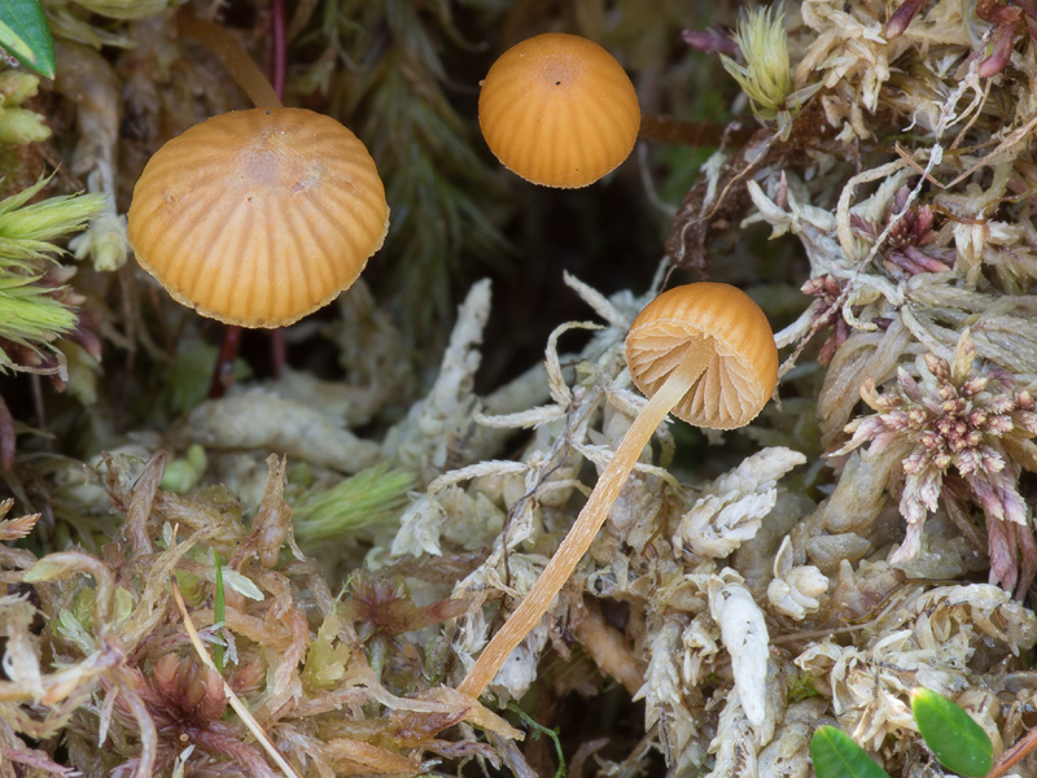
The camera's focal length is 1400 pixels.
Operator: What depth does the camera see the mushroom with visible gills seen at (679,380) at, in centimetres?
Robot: 12.0
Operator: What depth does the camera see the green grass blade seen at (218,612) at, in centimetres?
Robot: 11.4
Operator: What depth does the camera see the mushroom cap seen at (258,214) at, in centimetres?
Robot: 11.3
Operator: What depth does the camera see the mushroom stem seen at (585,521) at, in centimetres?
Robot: 11.8
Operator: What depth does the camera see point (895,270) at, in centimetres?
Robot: 12.5
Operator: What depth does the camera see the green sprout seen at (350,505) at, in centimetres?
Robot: 13.6
